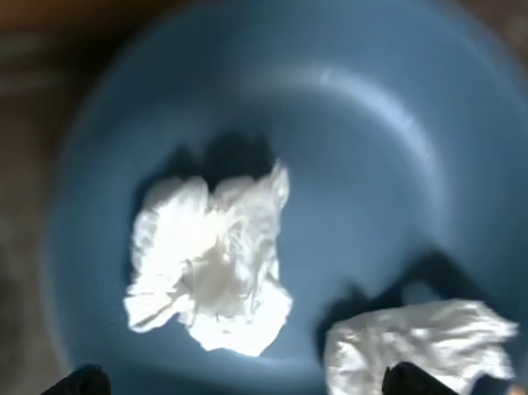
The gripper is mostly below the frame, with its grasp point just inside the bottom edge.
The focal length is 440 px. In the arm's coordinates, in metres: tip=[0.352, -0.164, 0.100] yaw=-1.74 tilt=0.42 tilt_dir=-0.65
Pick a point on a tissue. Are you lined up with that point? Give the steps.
Tissue: at (206, 265)
Going straight down, the gripper lands at: (200, 301)
Offset right in the picture ≈ 0.003 m
Offset up in the picture ≈ 0.015 m
Picture right, in the arm's axes = (cos(yaw), sin(yaw)) = (cos(-1.74), sin(-1.74)) = (-0.168, -0.986)
Picture up, in the arm's axes = (-sin(yaw), cos(yaw)) = (0.986, -0.168)
Move = offset right × picture right + offset up × picture up = 0.003 × (-0.168, -0.986) + 0.015 × (0.986, -0.168) = (0.014, -0.005) m
Target = tip + move = (0.352, -0.164) + (0.014, -0.005) = (0.366, -0.169) m
Length of the move = √(0.014² + (-0.005)²) = 0.015 m
Lined up (within 0.02 m)? 0.015 < 0.02, so yes
